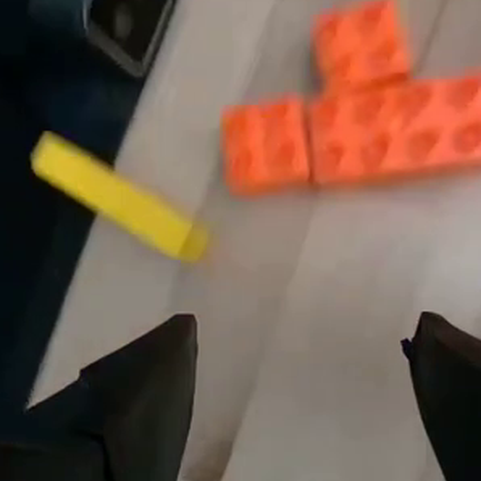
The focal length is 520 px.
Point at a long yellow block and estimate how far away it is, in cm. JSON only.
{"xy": [66, 167], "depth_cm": 21.7}
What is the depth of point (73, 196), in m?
0.235
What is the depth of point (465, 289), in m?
0.191
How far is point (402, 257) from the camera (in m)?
0.198
